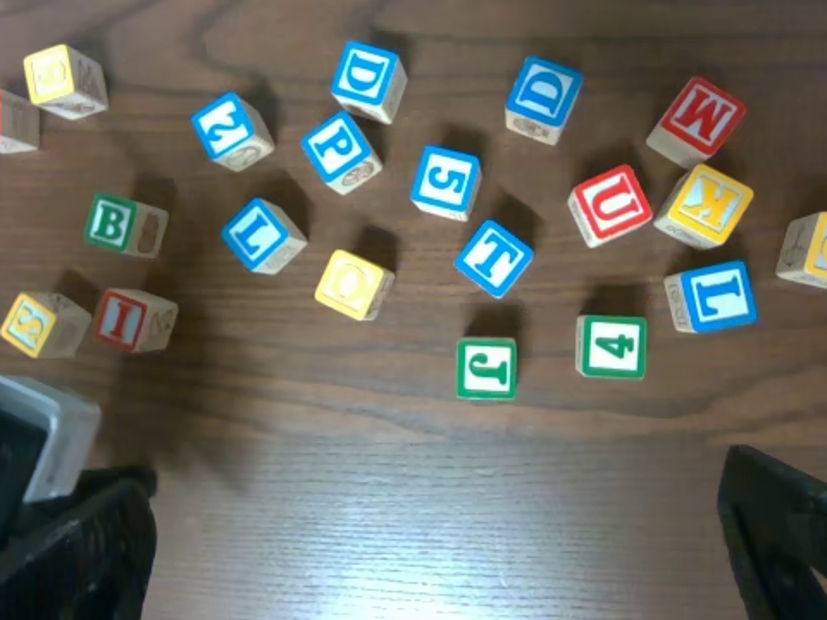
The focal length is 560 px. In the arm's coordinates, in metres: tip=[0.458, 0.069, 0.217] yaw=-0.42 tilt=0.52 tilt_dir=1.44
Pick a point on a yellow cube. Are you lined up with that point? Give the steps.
Yellow cube: pixel (707, 204)
Spot straight below the gripper: (479, 400)
Gap right in the picture ≈ 0.109 m
Gap up in the picture ≈ 0.098 m
Picture right, in the arm's axes = (cos(yaw), sin(yaw)) = (cos(-0.42), sin(-0.42)) = (0.913, -0.408)
Picture up, in the arm's axes = (-sin(yaw), cos(yaw)) = (0.408, 0.913)
Move = gap right · picture right + gap up · picture up = 0.109 · (0.913, -0.408) + 0.098 · (0.408, 0.913) = (0.140, 0.045) m
New position = tip + move = (0.458, 0.069) + (0.140, 0.045) = (0.598, 0.114) m
Distance to move = √(0.140² + 0.045²) = 0.147 m
Lined up (within 0.02 m)? 0.147 ≥ 0.02, so no
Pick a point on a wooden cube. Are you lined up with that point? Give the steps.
Wooden cube: pixel (45, 328)
Spot straight below the gripper: (479, 400)
Gap right in the picture ≈ -0.255 m
Gap up in the picture ≈ 0.036 m
Picture right, in the arm's axes = (cos(yaw), sin(yaw)) = (cos(-0.42), sin(-0.42)) = (0.913, -0.408)
Picture up, in the arm's axes = (-sin(yaw), cos(yaw)) = (0.408, 0.913)
Move = gap right · picture right + gap up · picture up = -0.255 · (0.913, -0.408) + 0.036 · (0.408, 0.913) = (-0.218, 0.137) m
New position = tip + move = (0.458, 0.069) + (-0.218, 0.137) = (0.240, 0.206) m
Distance to move = √((-0.218)² + 0.137²) = 0.257 m
Lined up (within 0.02 m)? 0.257 ≥ 0.02, so no
